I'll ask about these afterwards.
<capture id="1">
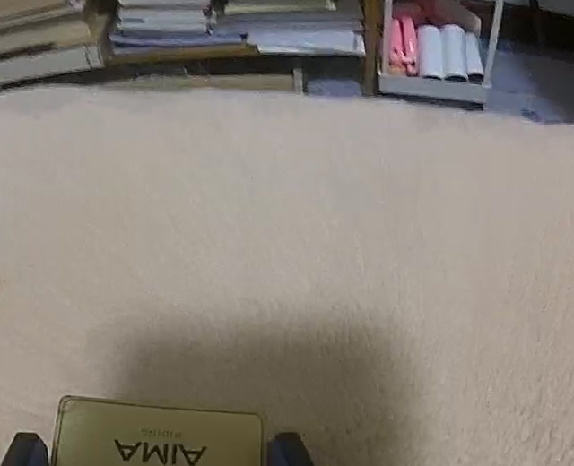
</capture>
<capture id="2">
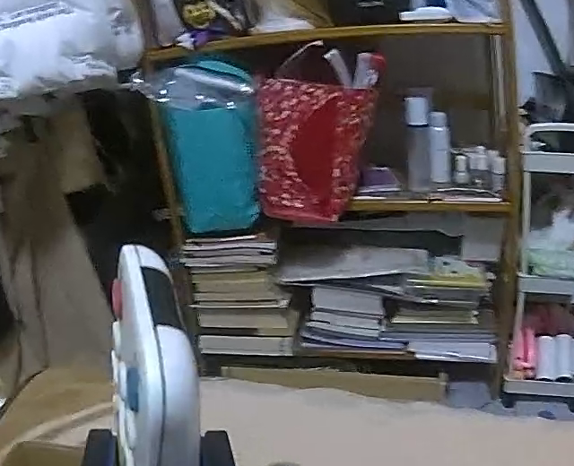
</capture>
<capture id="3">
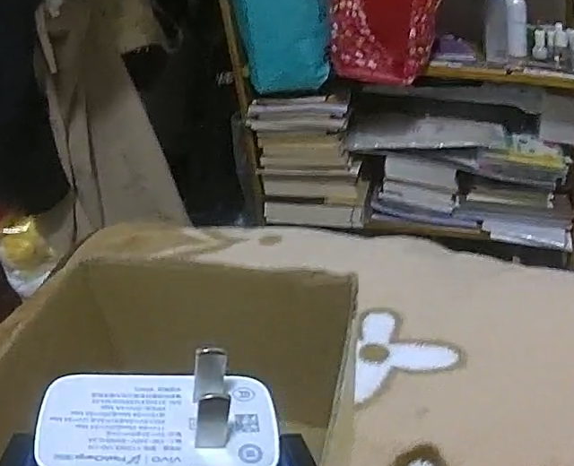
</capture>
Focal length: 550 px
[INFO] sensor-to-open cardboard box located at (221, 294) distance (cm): 26
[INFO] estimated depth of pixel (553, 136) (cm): 99
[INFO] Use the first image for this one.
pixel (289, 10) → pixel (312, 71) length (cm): 12
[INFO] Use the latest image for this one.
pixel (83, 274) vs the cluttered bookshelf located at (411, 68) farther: cluttered bookshelf located at (411, 68)
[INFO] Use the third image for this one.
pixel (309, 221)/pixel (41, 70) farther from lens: pixel (309, 221)
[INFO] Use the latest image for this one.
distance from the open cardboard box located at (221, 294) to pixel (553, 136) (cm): 95
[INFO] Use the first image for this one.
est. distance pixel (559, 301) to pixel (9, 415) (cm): 20
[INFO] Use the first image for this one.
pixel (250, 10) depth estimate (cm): 87
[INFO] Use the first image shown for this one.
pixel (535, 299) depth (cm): 19
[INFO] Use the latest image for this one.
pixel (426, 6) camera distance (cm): 83
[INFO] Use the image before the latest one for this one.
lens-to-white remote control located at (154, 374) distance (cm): 10
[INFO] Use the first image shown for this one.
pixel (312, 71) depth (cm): 95
